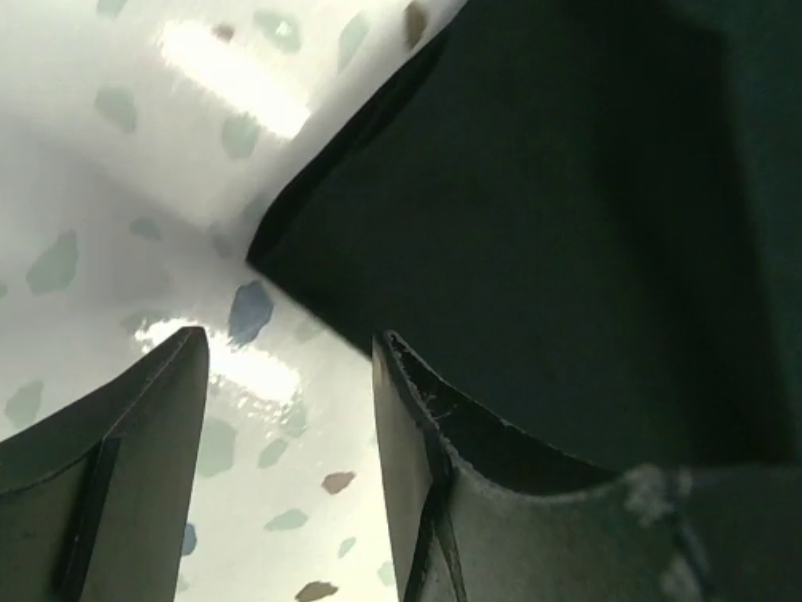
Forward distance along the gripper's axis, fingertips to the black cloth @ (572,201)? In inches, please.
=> 2.5 inches.
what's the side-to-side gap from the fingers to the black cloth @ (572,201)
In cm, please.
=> Right 9.0 centimeters.
